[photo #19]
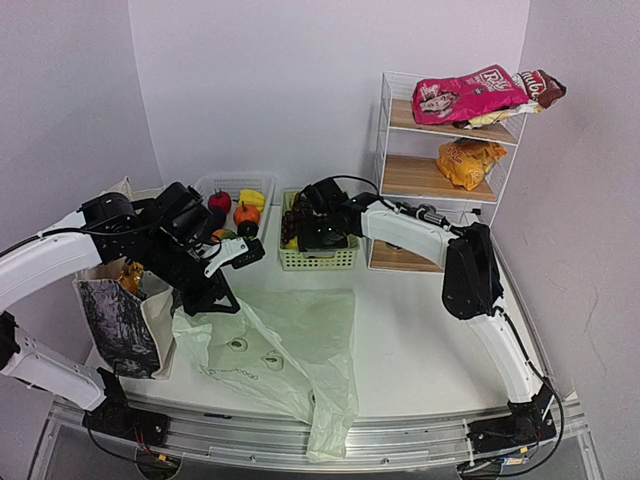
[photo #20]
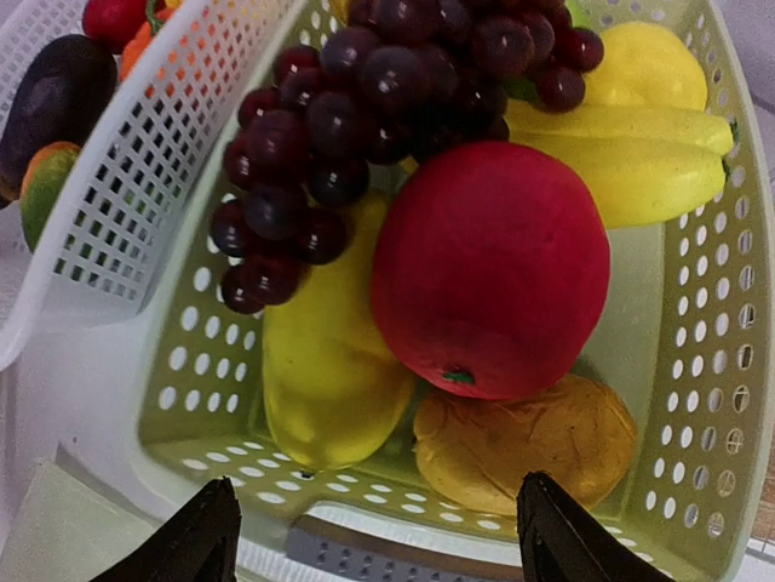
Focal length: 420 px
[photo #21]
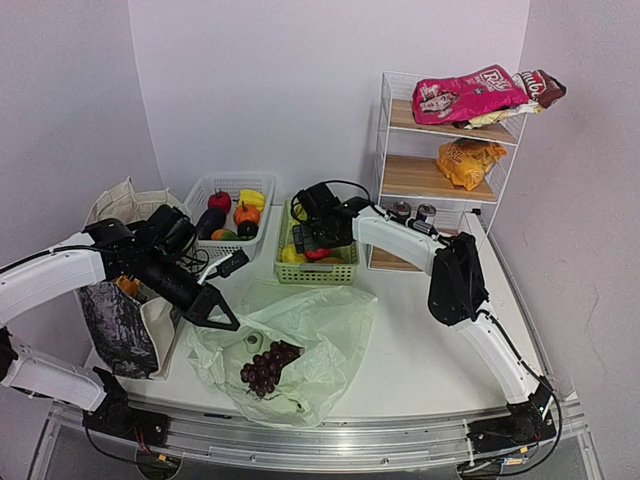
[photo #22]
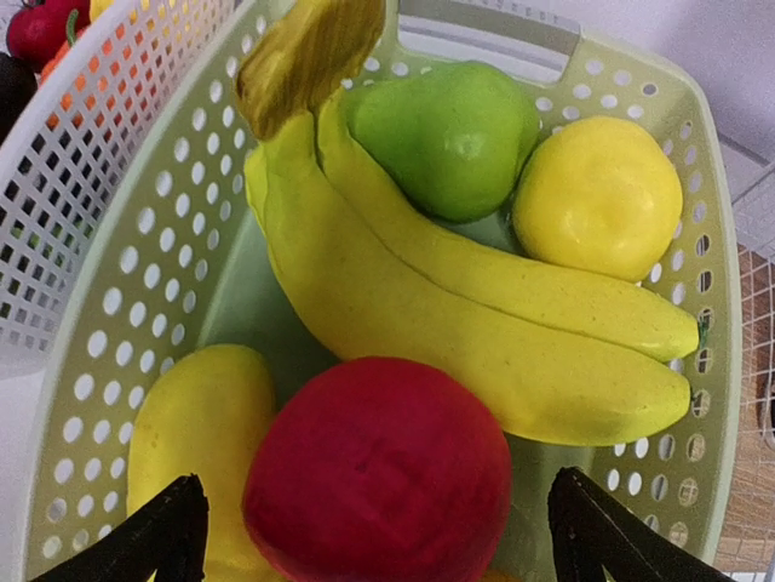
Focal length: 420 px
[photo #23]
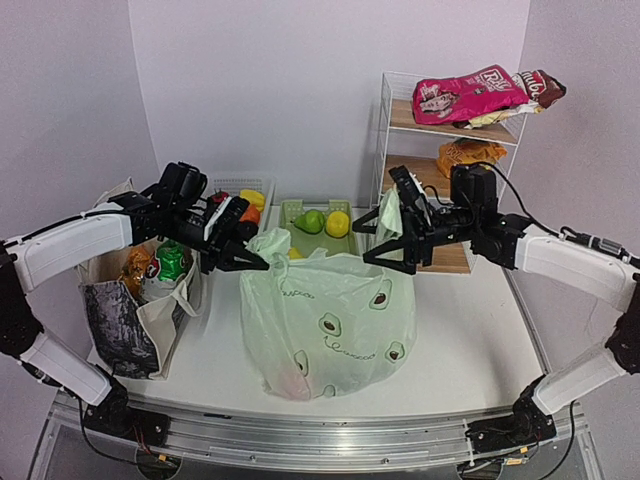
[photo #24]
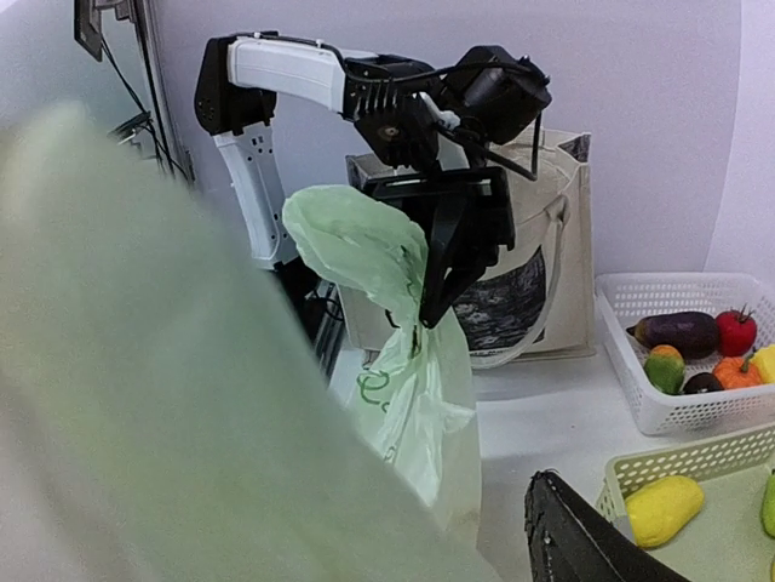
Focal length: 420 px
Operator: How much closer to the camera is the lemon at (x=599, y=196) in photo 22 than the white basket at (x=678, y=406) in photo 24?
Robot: 224 mm
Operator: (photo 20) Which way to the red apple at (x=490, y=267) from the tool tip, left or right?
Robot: right
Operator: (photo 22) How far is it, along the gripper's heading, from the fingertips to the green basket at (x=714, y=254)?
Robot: 49 mm
